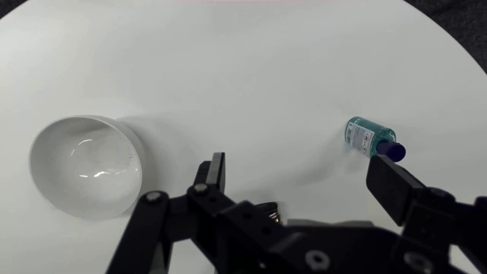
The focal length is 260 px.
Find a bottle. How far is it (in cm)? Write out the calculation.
Location: (371, 138)
Edges: (369, 157), (381, 125)
Size in the image = √((381 - 369)² + (157 - 125)²) = 34 px
Physical size ≈ 4.5 cm
Depth = focal length · physical size / size in the image = 260 · 4.5 / 34 = 34.4 cm
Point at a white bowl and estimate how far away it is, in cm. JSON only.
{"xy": [86, 150], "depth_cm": 41.2}
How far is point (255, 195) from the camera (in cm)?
45.3
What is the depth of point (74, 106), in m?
0.411
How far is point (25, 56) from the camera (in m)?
0.394
